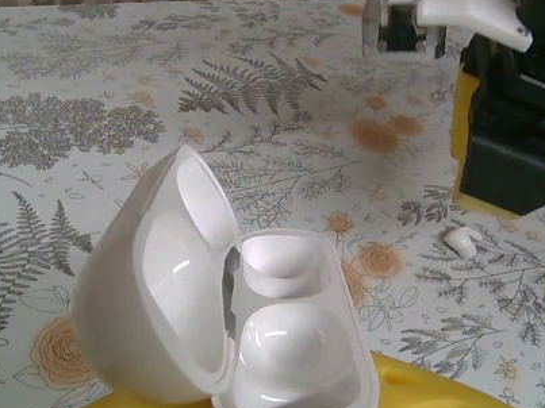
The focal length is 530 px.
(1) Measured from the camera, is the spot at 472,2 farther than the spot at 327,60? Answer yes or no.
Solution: no
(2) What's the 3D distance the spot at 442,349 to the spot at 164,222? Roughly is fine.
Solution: 10 in
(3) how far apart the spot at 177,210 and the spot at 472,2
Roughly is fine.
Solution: 8 in
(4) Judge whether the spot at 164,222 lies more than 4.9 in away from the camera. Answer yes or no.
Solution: no
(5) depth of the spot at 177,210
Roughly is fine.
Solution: 3 in
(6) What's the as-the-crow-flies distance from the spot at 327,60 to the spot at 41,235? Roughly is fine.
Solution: 13 in
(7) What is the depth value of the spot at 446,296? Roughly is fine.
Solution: 13 in
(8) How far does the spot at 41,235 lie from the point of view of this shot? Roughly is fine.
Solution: 12 in
